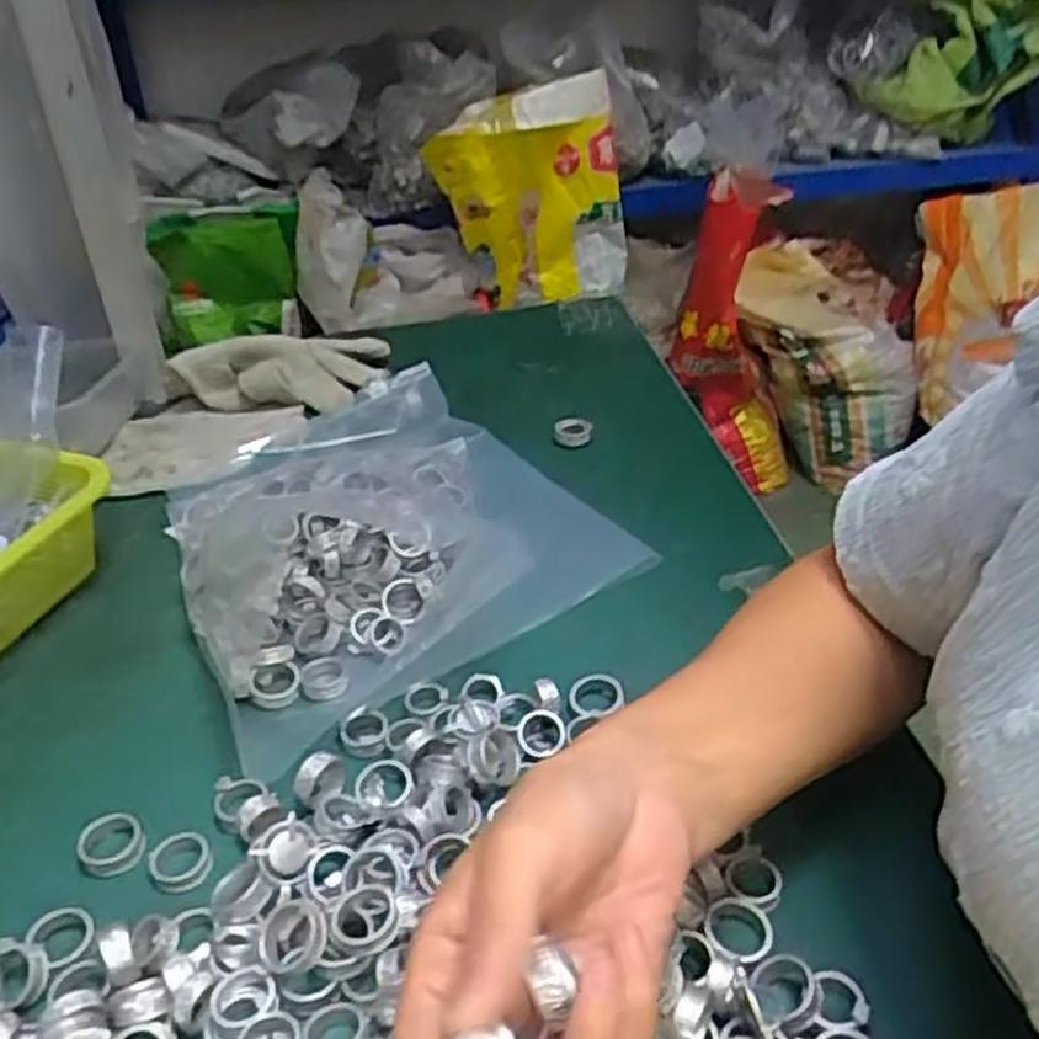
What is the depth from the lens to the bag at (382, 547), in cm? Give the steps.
Edges: (241, 772), (643, 543)
True size across the view ≈ 30.9 cm
Size in the image = √((643 − 241)² + (772 − 543)²) = 463 px
Focal length ≈ 970 px
Depth = focal length × true size / size in the image = 970 × 30.9 / 463 = 64.7 cm
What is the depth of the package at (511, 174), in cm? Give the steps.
Edges: (515, 91), (551, 303)
True size across the view ≈ 38.1 cm
Size in the image = √((551 − 515)² + (303 − 91)²) = 215 px
Depth = focal length × true size / size in the image = 970 × 38.1 / 215 = 171.9 cm
